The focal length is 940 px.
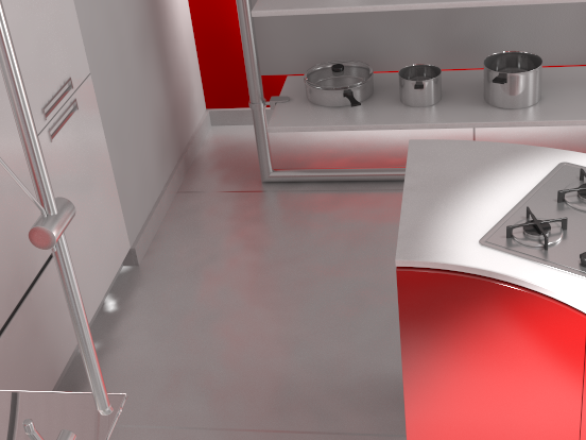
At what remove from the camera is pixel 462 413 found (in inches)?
94.6

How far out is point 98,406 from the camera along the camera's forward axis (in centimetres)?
76

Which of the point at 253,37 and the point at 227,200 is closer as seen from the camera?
the point at 253,37

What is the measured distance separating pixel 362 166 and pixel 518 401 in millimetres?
2260

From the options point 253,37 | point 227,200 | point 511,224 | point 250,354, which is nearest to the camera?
point 511,224

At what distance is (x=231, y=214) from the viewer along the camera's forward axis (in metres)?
4.18

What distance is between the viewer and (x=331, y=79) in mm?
4037

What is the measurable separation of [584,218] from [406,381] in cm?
60

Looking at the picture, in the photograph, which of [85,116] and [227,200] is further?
[227,200]

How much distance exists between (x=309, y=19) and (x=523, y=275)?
2439 millimetres

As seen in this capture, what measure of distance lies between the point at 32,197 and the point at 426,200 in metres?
1.85

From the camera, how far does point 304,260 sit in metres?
3.81

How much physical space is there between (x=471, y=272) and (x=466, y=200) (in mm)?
294

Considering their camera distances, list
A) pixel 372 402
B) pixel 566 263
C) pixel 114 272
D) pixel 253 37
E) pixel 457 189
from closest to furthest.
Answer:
pixel 566 263
pixel 457 189
pixel 372 402
pixel 114 272
pixel 253 37

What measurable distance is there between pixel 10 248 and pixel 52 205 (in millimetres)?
2308

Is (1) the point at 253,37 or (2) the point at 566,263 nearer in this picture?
(2) the point at 566,263

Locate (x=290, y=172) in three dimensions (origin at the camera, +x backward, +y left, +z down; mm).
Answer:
(-4327, 12, -218)

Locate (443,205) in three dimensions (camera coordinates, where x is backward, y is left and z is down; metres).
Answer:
(-2.39, -0.38, -0.04)

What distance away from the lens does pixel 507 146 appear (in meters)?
2.61

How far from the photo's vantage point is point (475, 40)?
4194 mm

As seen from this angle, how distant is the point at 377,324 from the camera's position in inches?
134

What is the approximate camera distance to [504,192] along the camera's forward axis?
7.89 ft

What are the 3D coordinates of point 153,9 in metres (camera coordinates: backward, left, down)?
(-4.13, 0.62, -0.93)
